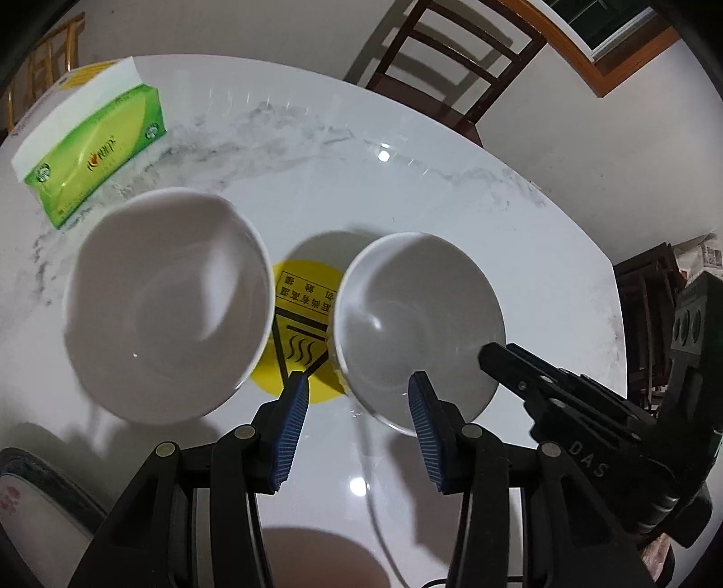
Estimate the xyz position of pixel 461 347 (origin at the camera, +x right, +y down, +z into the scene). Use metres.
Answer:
(0.070, 0.027, 0.182)

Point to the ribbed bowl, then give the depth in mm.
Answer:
[167,308], 145 mm

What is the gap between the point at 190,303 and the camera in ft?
0.50

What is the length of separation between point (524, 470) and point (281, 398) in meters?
0.09

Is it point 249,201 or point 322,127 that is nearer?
point 249,201

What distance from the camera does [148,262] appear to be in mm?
129

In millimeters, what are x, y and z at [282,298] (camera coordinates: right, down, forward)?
(-52, -7, 181)

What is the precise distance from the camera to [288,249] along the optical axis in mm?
192

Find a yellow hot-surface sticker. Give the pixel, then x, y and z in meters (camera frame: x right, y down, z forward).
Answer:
[303, 326], at (-0.037, 0.012, 0.181)

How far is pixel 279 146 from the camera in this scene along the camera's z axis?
213 mm

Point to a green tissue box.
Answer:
(91, 154)

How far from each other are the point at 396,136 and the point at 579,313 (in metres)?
0.37

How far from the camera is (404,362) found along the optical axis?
19.3 cm

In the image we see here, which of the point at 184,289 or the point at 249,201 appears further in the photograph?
the point at 249,201

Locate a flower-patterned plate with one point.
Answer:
[36, 507]

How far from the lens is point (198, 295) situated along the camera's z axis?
15.7 centimetres

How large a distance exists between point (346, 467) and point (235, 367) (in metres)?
0.10

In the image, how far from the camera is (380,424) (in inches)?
7.17

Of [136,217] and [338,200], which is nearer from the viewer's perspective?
[136,217]

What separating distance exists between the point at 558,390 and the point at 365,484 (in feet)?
0.45

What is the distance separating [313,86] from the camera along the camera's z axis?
25.5 cm
